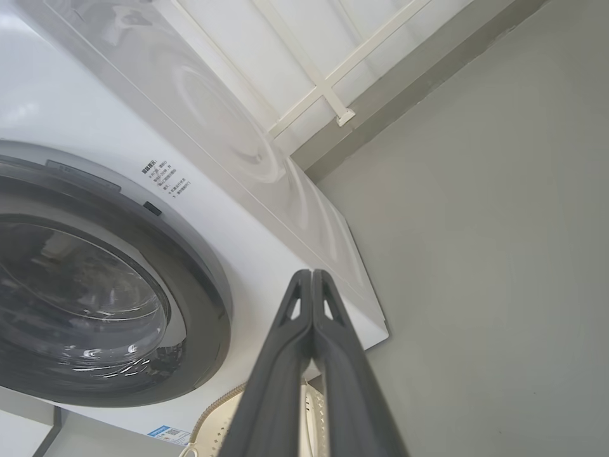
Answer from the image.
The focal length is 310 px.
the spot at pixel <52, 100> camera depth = 28.3 cm
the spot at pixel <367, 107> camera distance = 106.2 cm
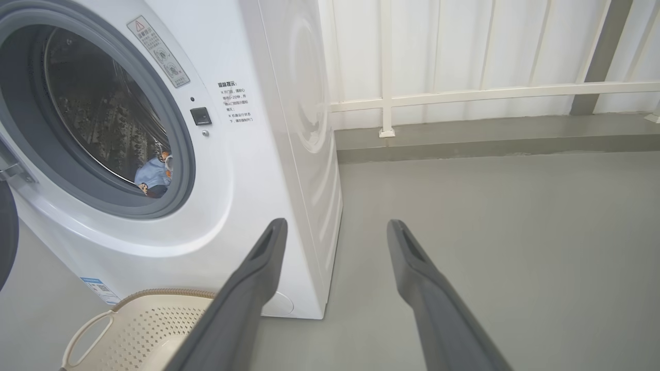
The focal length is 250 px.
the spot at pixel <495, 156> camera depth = 94.4 cm
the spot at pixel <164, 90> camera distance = 30.3 cm
